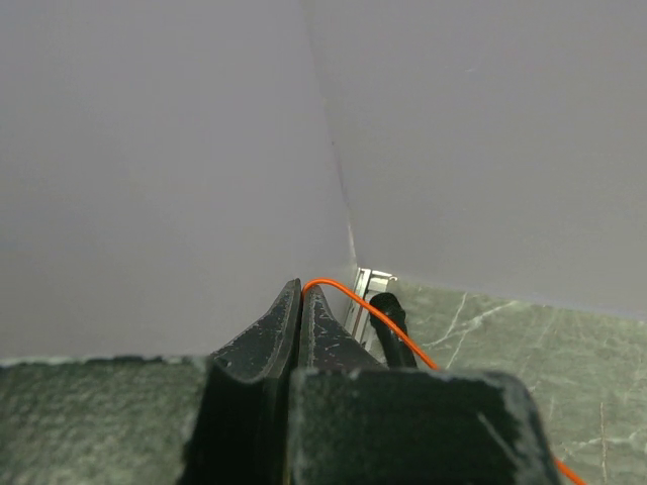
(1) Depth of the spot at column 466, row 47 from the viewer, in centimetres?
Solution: 32.0 centimetres.
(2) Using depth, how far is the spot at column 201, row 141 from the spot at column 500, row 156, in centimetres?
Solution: 29.1 centimetres.
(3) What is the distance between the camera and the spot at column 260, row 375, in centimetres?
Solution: 6.7 centimetres.
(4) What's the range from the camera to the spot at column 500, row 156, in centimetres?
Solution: 39.1 centimetres.
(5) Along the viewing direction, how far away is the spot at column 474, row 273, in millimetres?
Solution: 551 millimetres.
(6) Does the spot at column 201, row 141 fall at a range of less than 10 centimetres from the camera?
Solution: No.
